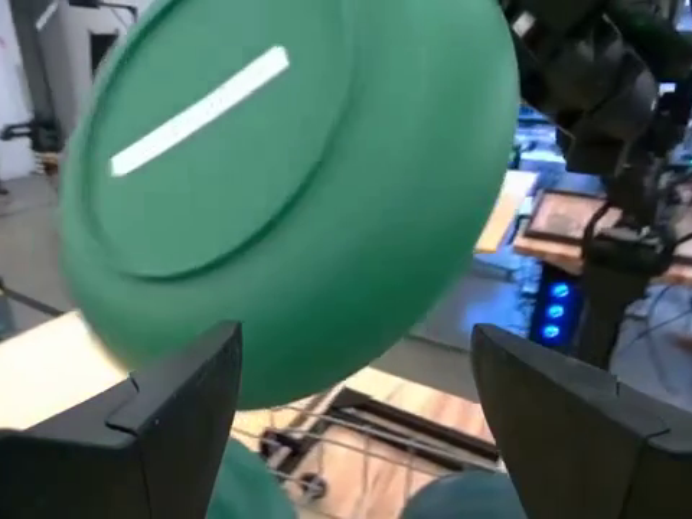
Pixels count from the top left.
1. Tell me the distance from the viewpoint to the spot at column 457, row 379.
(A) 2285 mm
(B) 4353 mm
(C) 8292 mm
A
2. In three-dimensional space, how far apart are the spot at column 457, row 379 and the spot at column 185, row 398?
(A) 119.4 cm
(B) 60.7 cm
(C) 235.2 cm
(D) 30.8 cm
C
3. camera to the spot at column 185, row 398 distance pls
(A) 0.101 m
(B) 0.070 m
B
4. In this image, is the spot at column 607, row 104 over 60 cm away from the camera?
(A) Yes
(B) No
B
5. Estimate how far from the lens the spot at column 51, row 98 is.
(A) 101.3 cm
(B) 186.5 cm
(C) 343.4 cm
C
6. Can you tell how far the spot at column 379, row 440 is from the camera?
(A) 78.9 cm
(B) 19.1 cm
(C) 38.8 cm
A
